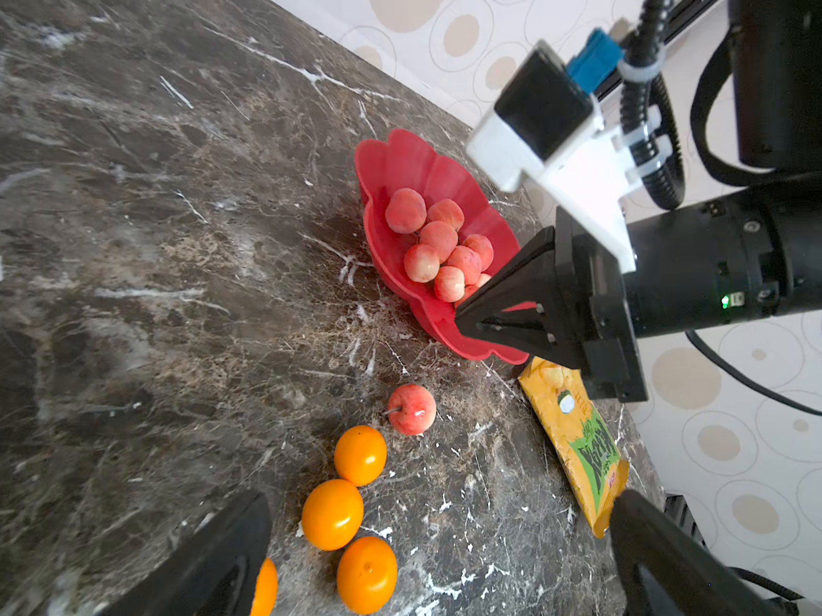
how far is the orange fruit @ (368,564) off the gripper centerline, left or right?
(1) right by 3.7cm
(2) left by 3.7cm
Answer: 2
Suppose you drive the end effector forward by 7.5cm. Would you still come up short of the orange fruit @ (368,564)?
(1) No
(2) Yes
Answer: 1
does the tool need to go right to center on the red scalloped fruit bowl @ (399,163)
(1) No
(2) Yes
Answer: 1
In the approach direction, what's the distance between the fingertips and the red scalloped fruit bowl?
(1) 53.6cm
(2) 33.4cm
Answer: 2
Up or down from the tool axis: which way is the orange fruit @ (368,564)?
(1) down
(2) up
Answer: 1
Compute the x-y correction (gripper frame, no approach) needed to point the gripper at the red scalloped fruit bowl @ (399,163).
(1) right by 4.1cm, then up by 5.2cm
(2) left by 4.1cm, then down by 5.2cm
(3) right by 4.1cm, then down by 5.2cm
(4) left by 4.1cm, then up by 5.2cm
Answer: 4
